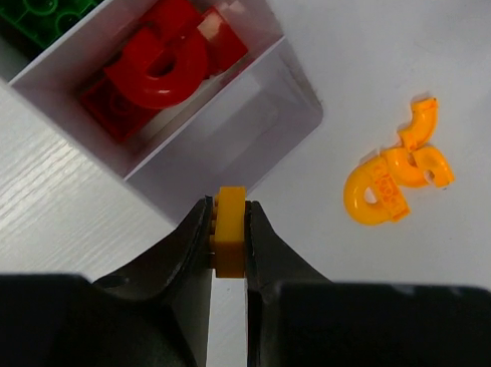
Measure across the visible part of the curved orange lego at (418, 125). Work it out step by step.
Real span ≈ 4.1 cm
Edges: (407, 149), (432, 98)
Span in the image = sqrt((432 - 407)^2 + (149 - 98)^2) = 57 px
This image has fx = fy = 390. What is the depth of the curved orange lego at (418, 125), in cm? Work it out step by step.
Distance = focal length * real span / span in the image = 390 * 4.1 / 57 = 28.1 cm
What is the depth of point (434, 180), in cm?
29.3
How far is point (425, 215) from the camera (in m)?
0.302
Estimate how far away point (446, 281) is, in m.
0.315
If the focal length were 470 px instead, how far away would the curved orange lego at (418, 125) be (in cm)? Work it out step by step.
Distance = focal length * real span / span in the image = 470 * 4.1 / 57 = 33.8 cm
